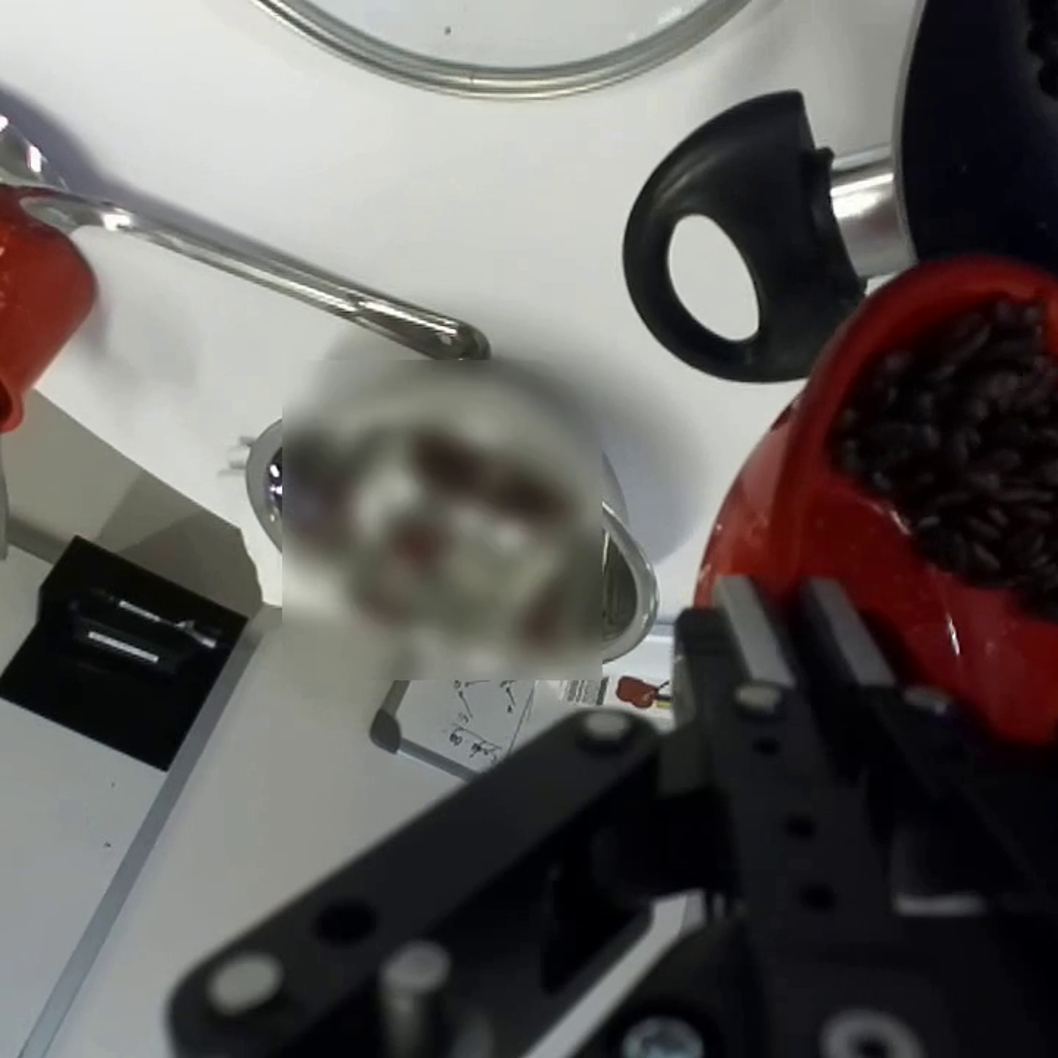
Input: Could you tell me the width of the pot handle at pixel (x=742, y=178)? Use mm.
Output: 56 mm.
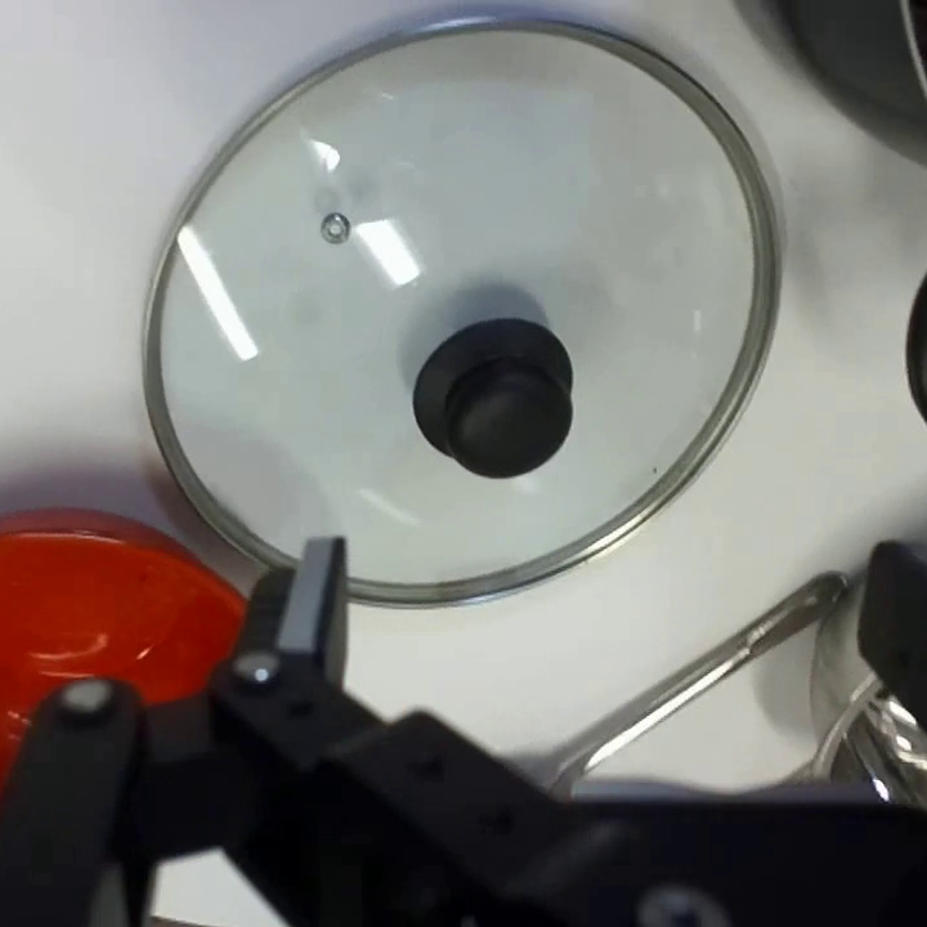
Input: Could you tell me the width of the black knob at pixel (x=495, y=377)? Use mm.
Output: 54 mm.
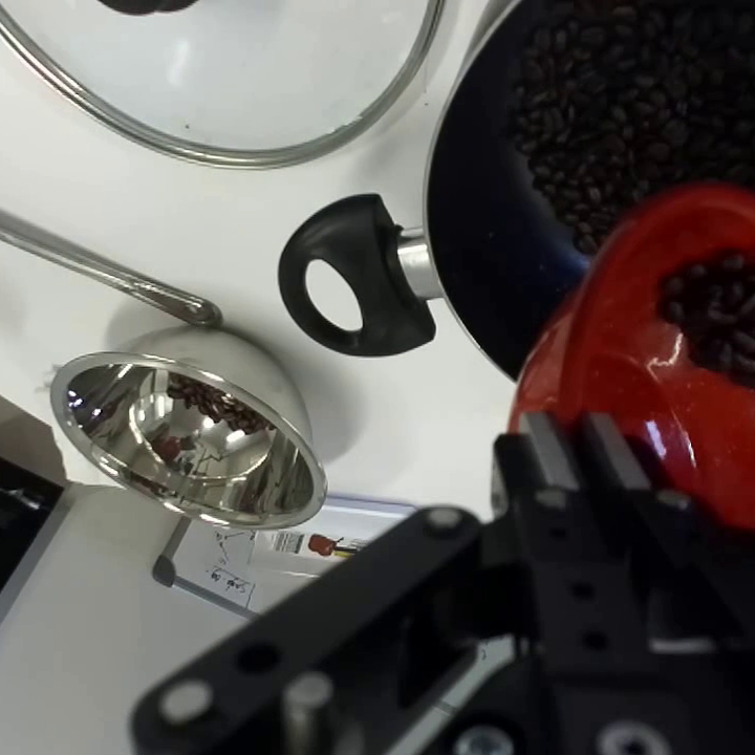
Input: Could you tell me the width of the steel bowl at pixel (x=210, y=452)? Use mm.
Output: 178 mm.
